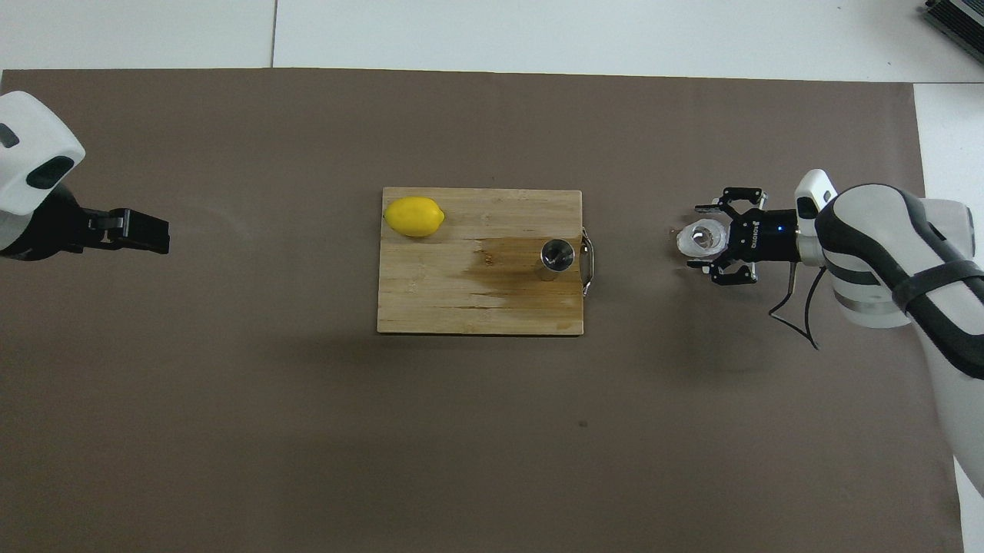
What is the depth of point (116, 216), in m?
0.478
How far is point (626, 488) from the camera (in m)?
0.843
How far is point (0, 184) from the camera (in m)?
0.373
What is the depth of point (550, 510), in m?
0.829
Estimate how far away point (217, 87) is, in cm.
92.6
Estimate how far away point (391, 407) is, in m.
0.849
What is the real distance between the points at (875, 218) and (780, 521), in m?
0.533
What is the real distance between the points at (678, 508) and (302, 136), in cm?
87.4
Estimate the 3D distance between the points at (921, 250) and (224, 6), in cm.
110.1
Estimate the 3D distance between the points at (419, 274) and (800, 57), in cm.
78.3
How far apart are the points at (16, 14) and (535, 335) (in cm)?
109.2
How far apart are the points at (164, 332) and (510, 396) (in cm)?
57.2
